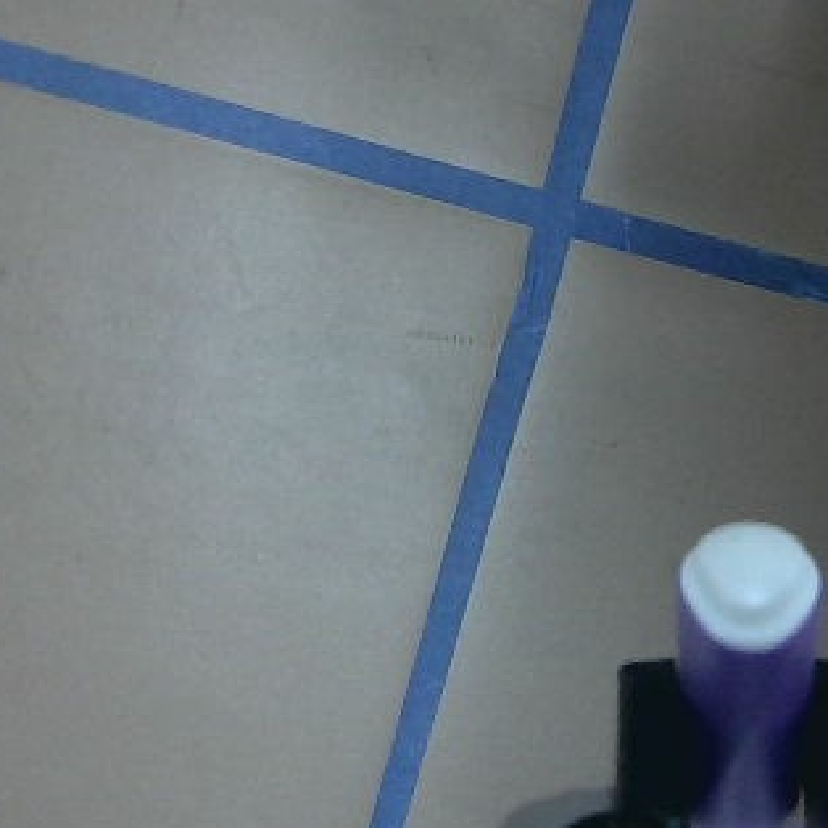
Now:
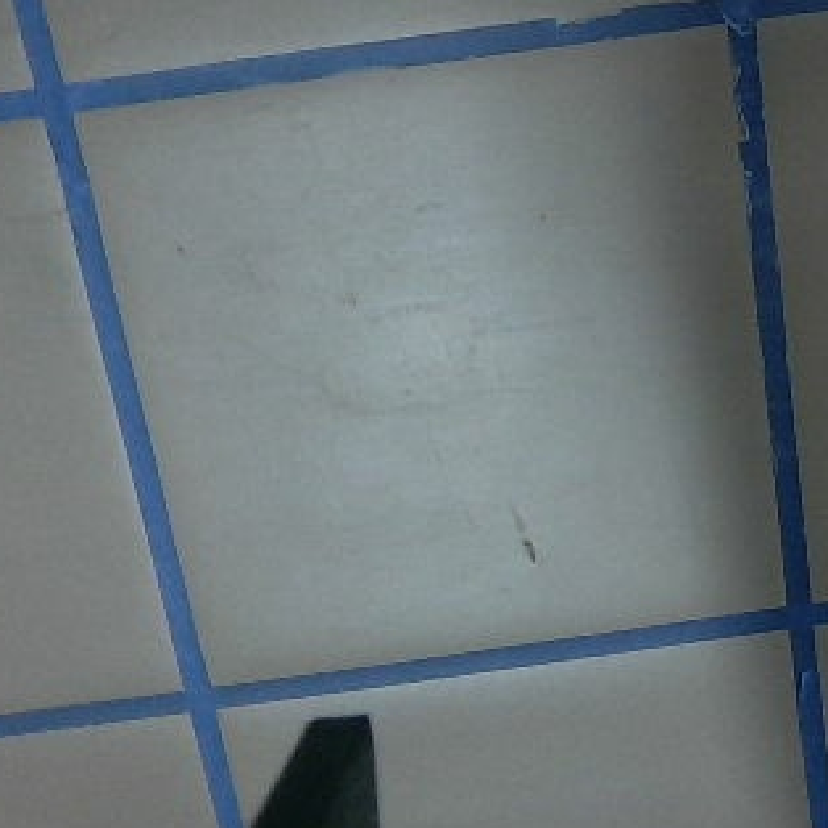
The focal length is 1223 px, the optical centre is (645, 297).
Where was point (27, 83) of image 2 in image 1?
[535, 186]
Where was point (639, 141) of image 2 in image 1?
out of view
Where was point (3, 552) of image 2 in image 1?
[204, 695]
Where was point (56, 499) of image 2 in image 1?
[303, 661]
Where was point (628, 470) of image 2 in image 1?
out of view
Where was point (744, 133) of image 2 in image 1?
out of view
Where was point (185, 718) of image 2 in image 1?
out of view
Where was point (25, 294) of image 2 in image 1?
[396, 419]
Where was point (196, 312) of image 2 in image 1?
[593, 520]
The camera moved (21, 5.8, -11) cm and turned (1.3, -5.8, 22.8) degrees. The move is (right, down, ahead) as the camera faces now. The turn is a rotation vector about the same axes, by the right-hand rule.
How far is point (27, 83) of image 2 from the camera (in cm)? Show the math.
Match in image 1: (535, 186)
Lens distortion: small
Corrected for the turn = (535, 186) rotated by (-1.3, 5.8, -22.8) degrees = (627, 240)
Disparity in x = 627 - 27 = 600 px
Pixels from centre = 627 - 645 = -18 px
Depth = (focal length · move right - pixels from centre · move ahead) / disparity = (1223 · 21 - (-18) · (-11)) / 600 = (25683 - 198) / 600 = 25485 / 600 = 42.5 cm
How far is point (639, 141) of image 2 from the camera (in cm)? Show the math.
Match in image 1: out of view, so can't triangulate
Estimated depth ≈ 43.8 cm
